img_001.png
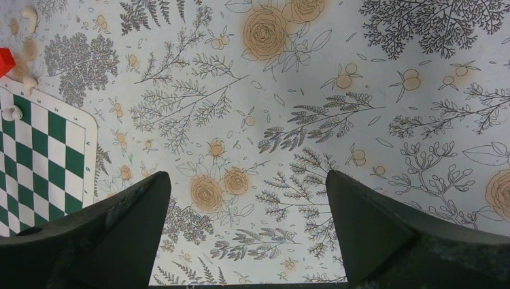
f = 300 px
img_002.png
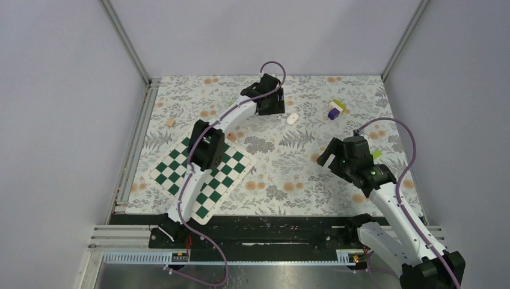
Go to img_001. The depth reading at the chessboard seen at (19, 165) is 453 mm.
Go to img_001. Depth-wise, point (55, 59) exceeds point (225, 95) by 85 mm.
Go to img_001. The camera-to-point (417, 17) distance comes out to 203 mm.
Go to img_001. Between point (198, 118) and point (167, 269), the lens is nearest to point (198, 118).
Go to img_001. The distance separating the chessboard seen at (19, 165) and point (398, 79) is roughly 539 mm.
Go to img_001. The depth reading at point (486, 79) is 196 mm.
